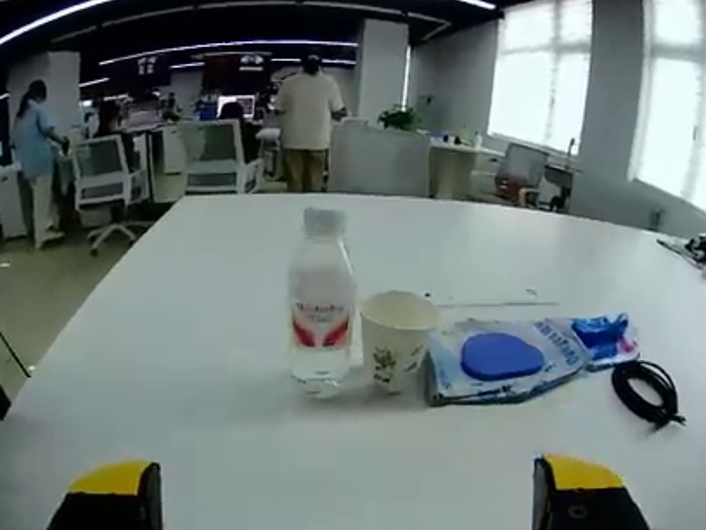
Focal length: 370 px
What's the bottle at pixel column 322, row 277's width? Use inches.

2.0 in

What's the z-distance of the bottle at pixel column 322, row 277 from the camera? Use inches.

10.7 in

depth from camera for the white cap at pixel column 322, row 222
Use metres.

0.257 m

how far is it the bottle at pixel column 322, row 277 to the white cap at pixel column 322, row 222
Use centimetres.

4.2 cm

